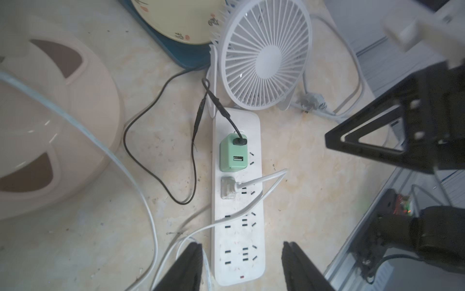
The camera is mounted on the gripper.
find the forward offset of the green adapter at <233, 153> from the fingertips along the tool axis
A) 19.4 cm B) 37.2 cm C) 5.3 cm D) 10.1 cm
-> D
